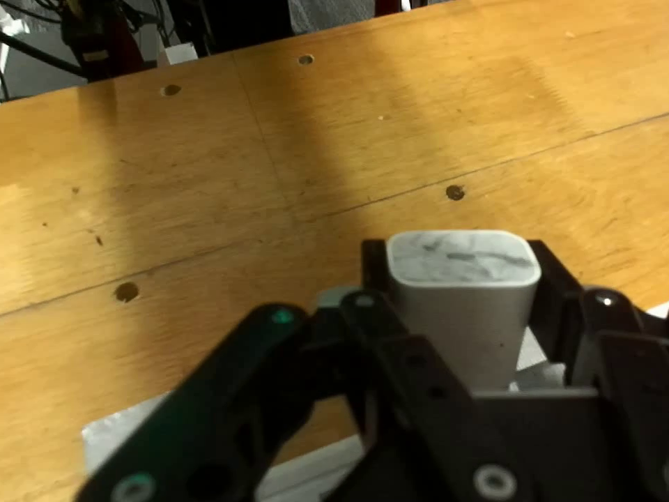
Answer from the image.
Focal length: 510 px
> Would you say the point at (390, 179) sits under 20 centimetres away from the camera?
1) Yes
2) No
2) No
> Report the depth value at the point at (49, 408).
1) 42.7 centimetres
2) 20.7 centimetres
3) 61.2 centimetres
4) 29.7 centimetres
2) 20.7 centimetres
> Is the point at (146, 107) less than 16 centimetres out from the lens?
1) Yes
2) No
2) No
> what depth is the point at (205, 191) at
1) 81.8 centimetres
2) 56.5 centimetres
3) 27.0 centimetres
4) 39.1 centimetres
3) 27.0 centimetres
